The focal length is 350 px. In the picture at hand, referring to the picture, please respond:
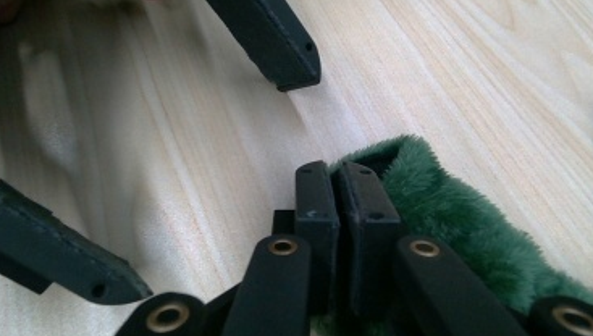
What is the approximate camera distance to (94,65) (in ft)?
0.446

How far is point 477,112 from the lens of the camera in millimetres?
135

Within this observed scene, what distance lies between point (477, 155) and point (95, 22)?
16.1cm

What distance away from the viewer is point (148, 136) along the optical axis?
12.4cm

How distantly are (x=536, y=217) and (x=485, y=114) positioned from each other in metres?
0.042

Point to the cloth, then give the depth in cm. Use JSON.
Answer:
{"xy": [457, 214], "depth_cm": 8.2}

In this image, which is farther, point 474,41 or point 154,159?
point 474,41

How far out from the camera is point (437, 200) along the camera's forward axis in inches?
3.31

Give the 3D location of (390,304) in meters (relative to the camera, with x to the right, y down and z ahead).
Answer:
(0.019, 0.027, 0.070)

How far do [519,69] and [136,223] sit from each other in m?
0.160

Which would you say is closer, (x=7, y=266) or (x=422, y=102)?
(x=7, y=266)

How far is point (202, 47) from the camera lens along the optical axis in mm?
142

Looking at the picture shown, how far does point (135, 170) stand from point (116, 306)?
0.043m

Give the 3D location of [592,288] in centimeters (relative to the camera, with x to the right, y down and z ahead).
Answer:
(9.3, 3.8, 11.0)

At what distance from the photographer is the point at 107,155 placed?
4.73 inches

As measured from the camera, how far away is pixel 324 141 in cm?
12.7

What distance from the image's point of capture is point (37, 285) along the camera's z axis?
0.077 m

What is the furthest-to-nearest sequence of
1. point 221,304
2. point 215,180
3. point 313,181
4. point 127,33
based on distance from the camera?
point 127,33
point 215,180
point 313,181
point 221,304
